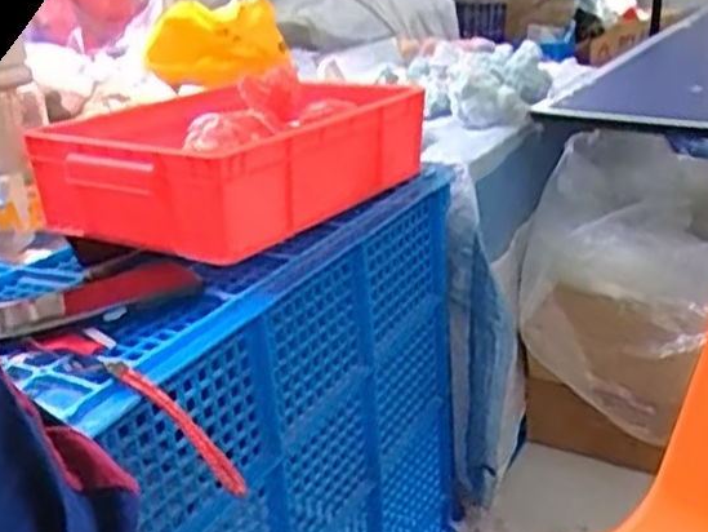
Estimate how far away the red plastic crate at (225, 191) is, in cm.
86.7
